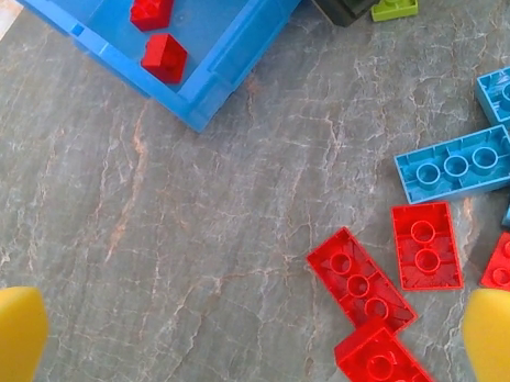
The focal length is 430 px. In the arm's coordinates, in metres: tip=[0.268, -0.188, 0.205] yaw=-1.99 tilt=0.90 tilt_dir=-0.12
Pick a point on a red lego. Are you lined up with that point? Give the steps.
Red lego: pixel (352, 276)
Going straight down, the gripper lands at: (364, 318)
Gap right in the picture ≈ -0.005 m
Gap up in the picture ≈ 0.024 m
Picture right, in the arm's axes = (cos(yaw), sin(yaw)) = (cos(-1.99), sin(-1.99)) = (-0.407, -0.913)
Picture up, in the arm's axes = (-sin(yaw), cos(yaw)) = (0.913, -0.407)
Move = gap right × picture right + gap up × picture up = -0.005 × (-0.407, -0.913) + 0.024 × (0.913, -0.407) = (0.024, -0.005) m
Goal = tip + move = (0.268, -0.188) + (0.024, -0.005) = (0.292, -0.193) m
Distance to move = √(0.024² + (-0.005)²) = 0.025 m
Lined up (within 0.02 m)? 0.025 ≥ 0.02, so no
